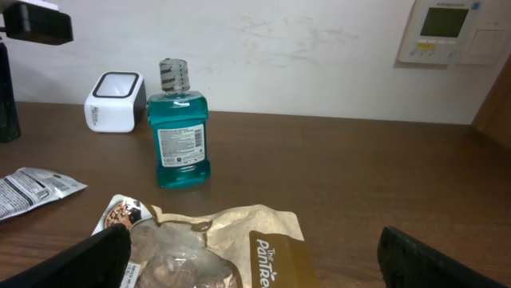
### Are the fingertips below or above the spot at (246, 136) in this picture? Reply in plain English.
In the picture, the fingertips are below the spot at (246, 136).

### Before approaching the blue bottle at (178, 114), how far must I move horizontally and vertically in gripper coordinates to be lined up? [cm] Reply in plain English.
The alignment correction needed for the blue bottle at (178, 114) in the gripper's frame is 9.4 cm left and 3.0 cm down.

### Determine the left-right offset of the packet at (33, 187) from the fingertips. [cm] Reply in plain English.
In the left-right direction, the packet at (33, 187) is displaced from the claw by 27.7 cm left.

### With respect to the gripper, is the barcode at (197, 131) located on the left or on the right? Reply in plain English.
Relative to my fingers, the barcode at (197, 131) is on my left.

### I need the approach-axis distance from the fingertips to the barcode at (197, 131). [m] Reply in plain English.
Moving straight along its axis, the tool tip reaches the level of the barcode at (197, 131) after 0.247 m.

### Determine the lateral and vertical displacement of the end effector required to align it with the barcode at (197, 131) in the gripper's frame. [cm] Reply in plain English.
To line the gripper up with the barcode at (197, 131) in its own frame, it should move 7.5 cm left and 5.8 cm down.

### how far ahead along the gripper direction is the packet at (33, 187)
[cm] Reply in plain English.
Along the gripper's pointing direction, the packet at (33, 187) lies ahead of the fingertips by 19.5 cm.

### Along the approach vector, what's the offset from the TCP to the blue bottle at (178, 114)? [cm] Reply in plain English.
Depth-wise, along the approach, the blue bottle at (178, 114) lies in front of the fingers by 23.3 cm.

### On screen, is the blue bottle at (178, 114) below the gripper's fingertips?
No.

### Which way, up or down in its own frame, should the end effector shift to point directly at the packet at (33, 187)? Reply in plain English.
For pointing at the packet at (33, 187), the required vertical shift in the tool frame is down.

